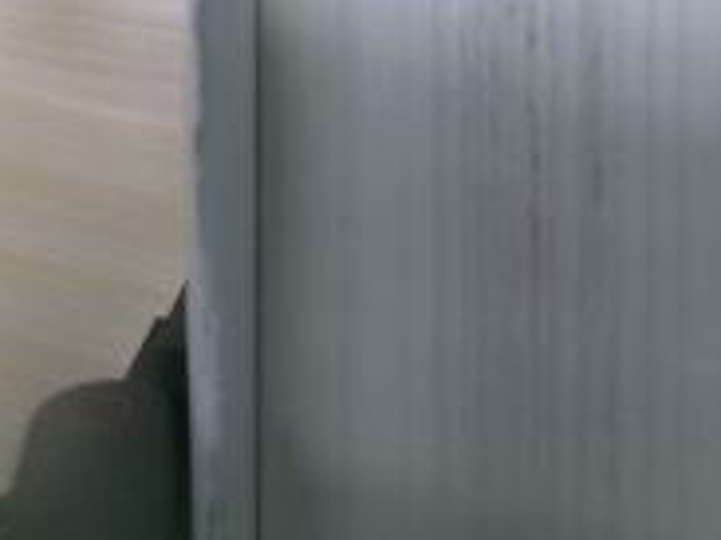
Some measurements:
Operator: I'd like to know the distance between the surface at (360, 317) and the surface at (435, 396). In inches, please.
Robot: 0.3 inches
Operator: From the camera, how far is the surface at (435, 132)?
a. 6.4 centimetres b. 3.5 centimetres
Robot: a
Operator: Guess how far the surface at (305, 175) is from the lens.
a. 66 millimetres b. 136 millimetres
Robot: a
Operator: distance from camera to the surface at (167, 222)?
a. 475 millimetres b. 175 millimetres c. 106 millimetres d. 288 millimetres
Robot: d
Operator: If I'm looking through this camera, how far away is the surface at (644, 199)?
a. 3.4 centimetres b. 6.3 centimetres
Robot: b
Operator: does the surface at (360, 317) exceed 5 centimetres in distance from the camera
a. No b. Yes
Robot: b
